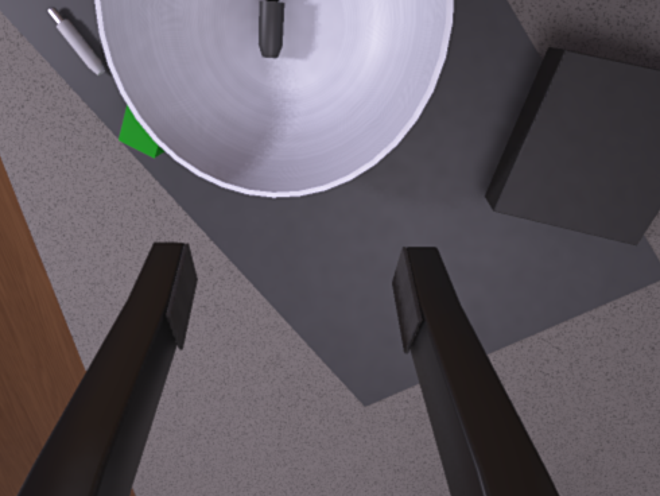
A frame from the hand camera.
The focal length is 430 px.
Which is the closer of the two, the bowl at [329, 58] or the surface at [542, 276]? The bowl at [329, 58].
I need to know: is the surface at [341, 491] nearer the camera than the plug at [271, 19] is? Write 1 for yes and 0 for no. 0
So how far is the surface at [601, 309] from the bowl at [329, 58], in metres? Approximately 0.27 metres.
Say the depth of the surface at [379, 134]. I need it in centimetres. Approximately 25 centimetres.
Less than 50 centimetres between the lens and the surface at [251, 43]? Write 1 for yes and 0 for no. 1
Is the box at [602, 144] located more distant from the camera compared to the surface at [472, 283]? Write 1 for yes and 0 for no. 0
